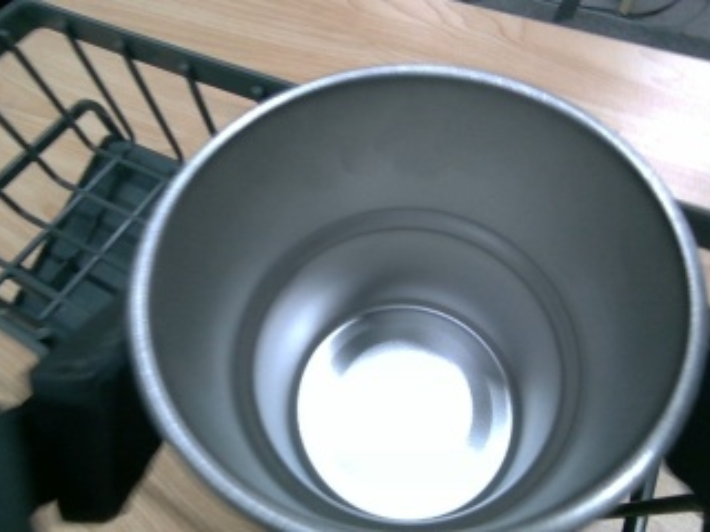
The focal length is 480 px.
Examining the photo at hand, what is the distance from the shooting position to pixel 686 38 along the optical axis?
44.97 inches

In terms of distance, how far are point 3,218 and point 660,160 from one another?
1.102 ft

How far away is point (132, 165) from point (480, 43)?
0.688 feet

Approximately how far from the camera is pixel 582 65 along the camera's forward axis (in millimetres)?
271

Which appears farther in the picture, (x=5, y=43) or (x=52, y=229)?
(x=52, y=229)

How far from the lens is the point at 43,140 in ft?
0.618

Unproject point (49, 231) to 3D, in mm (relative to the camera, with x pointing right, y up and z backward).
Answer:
(-124, 14, -195)

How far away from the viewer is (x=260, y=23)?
32.0cm

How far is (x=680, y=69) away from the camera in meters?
0.263

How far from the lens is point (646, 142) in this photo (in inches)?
9.47

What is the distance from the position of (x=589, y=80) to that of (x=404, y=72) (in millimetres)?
239

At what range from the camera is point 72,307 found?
0.195 metres

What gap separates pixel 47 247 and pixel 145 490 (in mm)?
109

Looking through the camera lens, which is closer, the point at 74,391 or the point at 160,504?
the point at 74,391

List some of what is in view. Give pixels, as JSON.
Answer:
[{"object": "steel cup", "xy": [416, 309]}]

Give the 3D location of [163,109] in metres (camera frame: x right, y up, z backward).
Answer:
(-0.112, 0.091, -0.280)

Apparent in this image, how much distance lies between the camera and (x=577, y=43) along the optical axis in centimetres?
28.0

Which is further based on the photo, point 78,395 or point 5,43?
point 5,43
